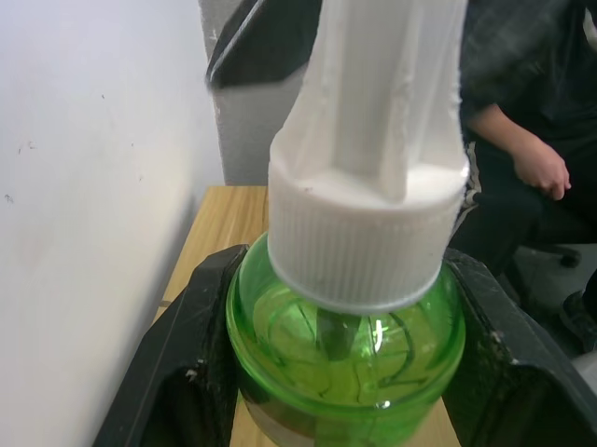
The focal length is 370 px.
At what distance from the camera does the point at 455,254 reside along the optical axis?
0.260 ft

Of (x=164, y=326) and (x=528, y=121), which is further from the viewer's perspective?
(x=528, y=121)

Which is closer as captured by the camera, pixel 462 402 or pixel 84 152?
pixel 462 402

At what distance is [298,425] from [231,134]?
0.719m

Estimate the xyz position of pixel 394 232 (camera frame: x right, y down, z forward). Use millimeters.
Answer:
(13, 1, 51)

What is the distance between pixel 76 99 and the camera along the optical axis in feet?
0.995

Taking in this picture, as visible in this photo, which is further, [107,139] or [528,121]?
[528,121]

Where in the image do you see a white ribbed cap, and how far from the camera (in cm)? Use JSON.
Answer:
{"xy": [346, 307], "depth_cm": 5.6}

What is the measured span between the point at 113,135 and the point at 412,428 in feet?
1.256

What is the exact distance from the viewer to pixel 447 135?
0.181ft

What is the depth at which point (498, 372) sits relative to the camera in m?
0.058

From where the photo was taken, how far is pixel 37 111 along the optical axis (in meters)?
0.255

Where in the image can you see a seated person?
[522, 139]

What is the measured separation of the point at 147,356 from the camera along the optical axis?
5.8 centimetres

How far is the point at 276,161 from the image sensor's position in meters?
0.057

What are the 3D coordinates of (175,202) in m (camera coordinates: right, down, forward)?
(-0.178, -0.032, 0.537)

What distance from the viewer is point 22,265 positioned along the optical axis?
23.9 cm

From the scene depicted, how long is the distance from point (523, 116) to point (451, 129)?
3.188 feet
